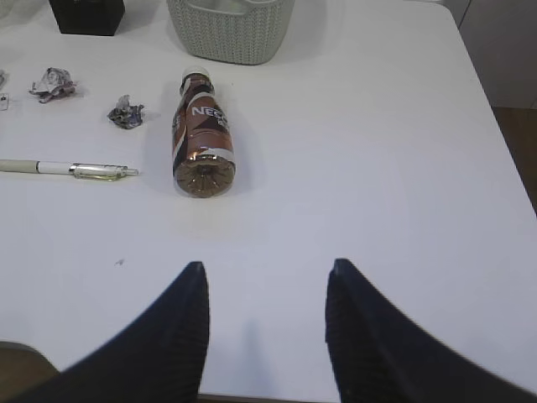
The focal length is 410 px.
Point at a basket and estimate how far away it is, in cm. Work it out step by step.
Pixel: (232, 31)
Opposite edges: (177, 32), (285, 32)
Size in pixels = 285 - 177 = 108 px
Physical size ≈ 13.7 cm
Distance = focal length · physical size / size in pixels = 410 · 13.7 / 108 = 52.0 cm
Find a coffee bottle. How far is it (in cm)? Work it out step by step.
Pixel: (204, 161)
Opposite edges: (173, 132), (228, 131)
Size in pixels = √((228 - 173)² + (132 - 131)²) = 55 px
Physical size ≈ 5.2 cm
Distance = focal length · physical size / size in pixels = 410 · 5.2 / 55 = 38.8 cm
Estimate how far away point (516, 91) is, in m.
1.589
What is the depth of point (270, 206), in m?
0.402
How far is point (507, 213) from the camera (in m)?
0.411
